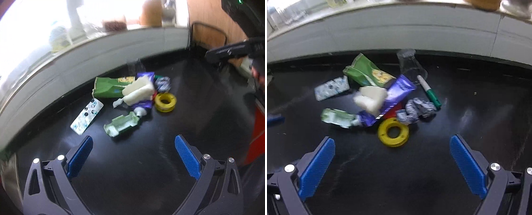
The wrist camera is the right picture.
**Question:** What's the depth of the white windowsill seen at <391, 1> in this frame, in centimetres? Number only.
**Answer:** 25.7

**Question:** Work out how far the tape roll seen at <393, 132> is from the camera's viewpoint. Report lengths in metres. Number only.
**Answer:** 0.290

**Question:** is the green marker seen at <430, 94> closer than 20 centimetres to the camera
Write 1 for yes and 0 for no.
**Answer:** 0

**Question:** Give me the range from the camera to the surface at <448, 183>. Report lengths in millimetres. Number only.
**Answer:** 224

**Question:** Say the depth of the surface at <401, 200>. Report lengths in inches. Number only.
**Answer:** 8.7

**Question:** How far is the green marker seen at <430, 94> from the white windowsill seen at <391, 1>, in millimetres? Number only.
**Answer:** 228

